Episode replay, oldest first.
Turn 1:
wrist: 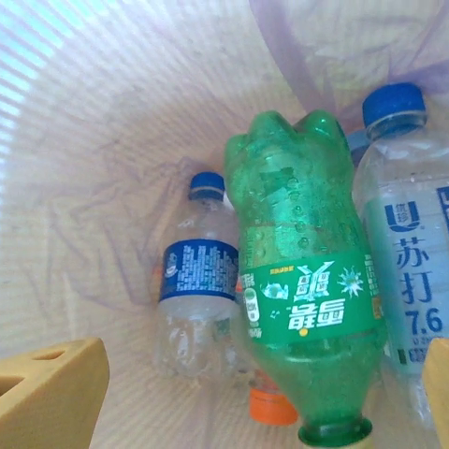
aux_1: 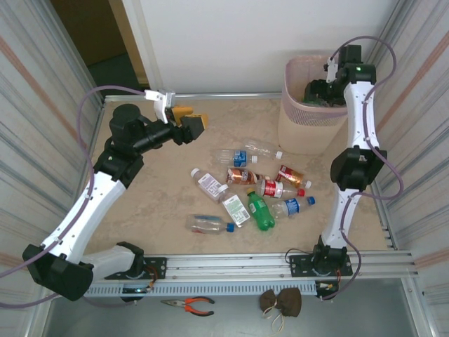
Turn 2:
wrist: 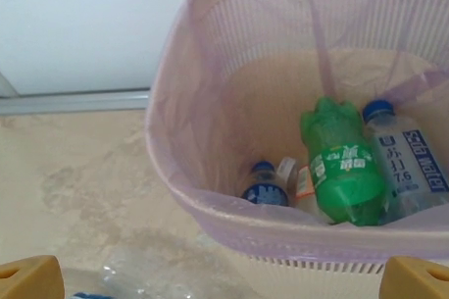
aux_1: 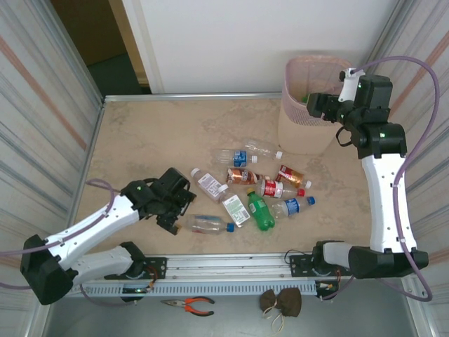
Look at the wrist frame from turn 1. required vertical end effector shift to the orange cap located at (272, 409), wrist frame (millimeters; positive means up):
-116
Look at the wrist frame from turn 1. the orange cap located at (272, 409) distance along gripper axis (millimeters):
70
